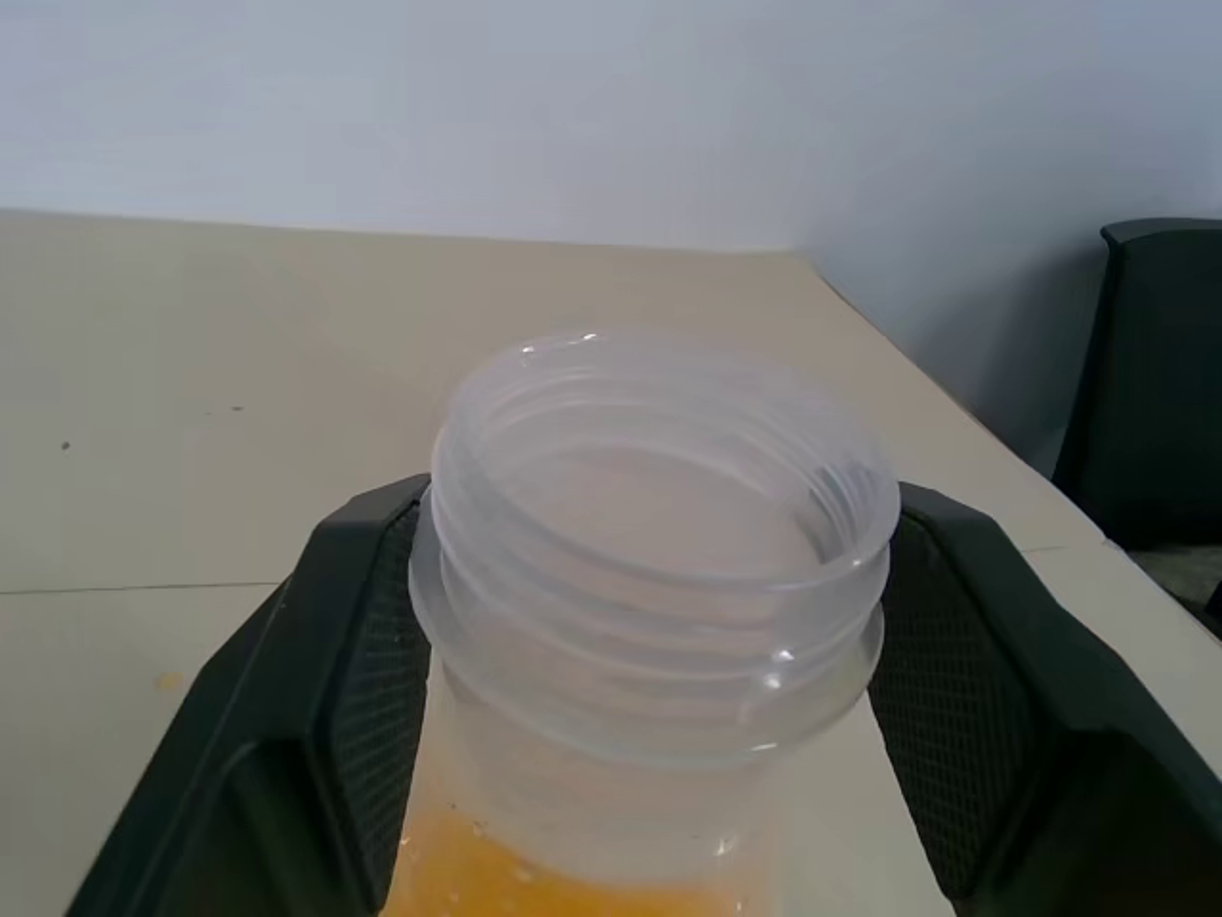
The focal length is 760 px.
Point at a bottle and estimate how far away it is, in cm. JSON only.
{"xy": [608, 639], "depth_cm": 6.7}
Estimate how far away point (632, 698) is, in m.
0.07
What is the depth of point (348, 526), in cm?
7.5
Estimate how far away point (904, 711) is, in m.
0.08
